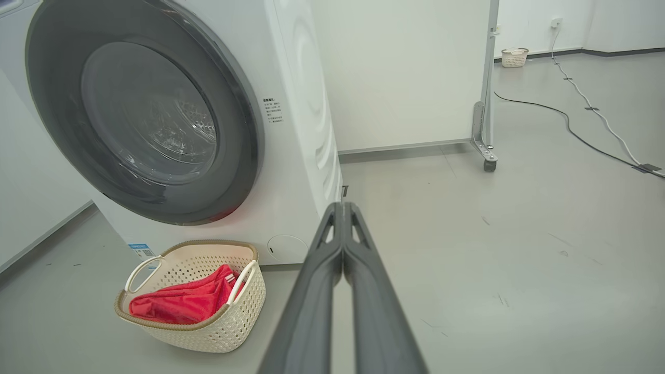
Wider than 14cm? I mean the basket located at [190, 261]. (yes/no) Yes
